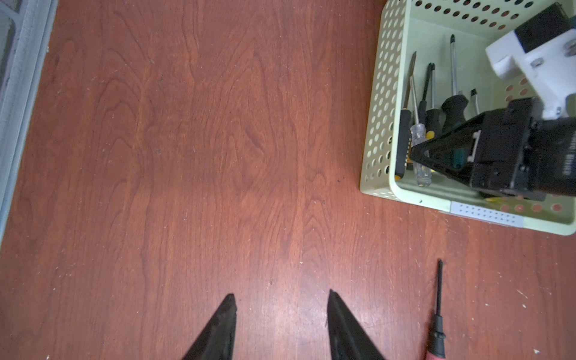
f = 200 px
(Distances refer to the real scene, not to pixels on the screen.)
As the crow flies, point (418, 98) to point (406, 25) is 114 mm.
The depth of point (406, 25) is 220 mm.
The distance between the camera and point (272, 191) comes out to 267 mm.
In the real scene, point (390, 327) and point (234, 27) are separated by 439 mm, point to point.
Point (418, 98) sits 302 mm from the camera.
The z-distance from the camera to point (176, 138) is 263 mm.
